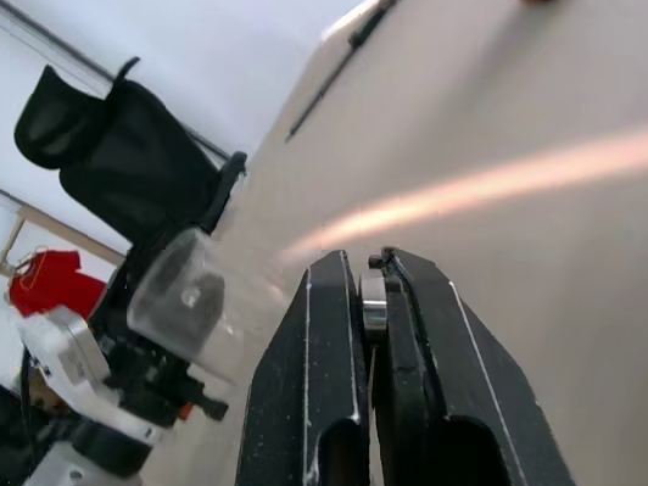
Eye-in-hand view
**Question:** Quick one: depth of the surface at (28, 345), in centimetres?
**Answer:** Roughly 28.7 cm

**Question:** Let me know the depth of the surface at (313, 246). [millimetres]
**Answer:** Roughly 422 mm

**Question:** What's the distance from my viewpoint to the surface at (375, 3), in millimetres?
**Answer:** Roughly 645 mm

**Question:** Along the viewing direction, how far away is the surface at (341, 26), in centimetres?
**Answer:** Roughly 72.4 cm

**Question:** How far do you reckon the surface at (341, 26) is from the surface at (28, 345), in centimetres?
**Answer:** Roughly 62.4 cm

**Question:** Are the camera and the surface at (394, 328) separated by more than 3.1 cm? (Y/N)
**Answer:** Y

